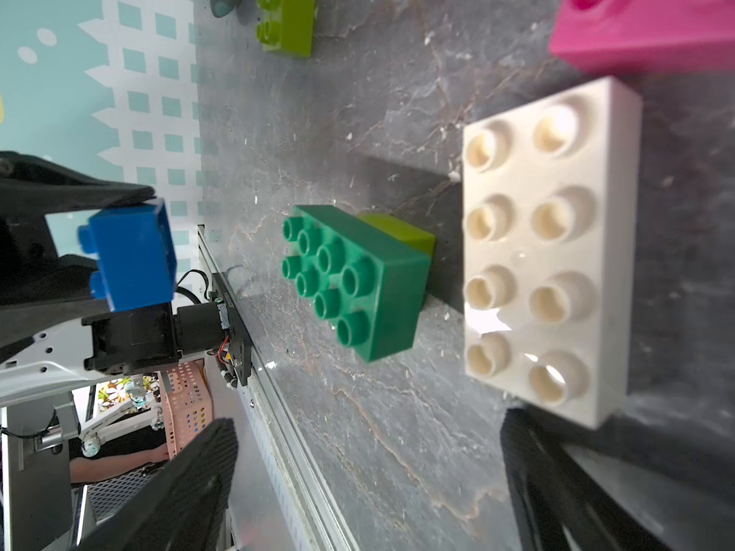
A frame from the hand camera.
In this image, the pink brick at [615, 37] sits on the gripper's right.
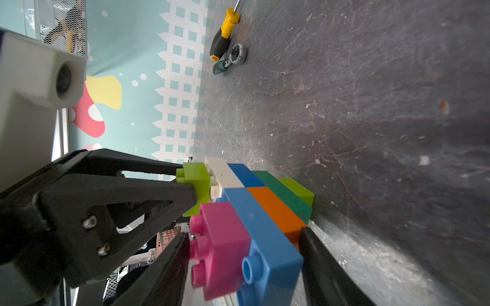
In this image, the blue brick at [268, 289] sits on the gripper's right.
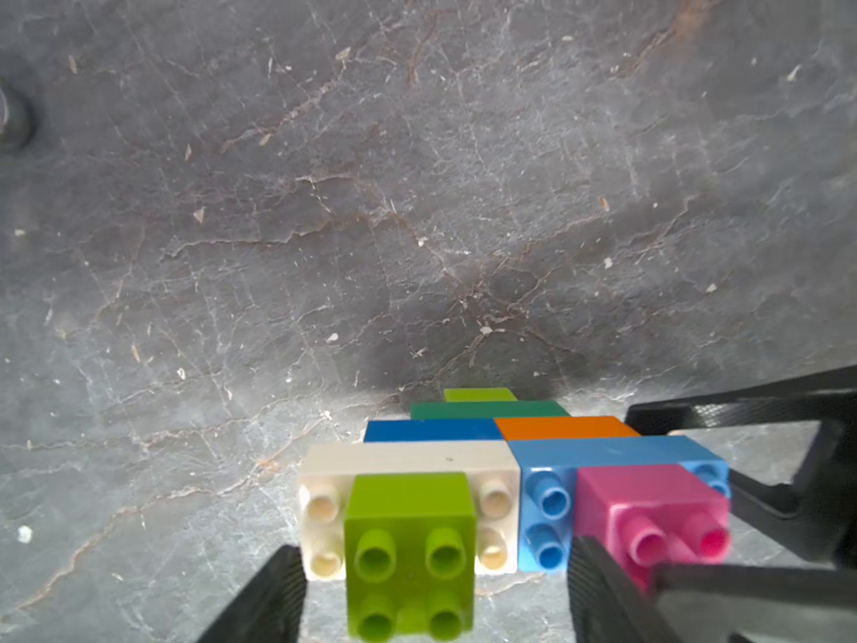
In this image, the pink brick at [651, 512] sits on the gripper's right.
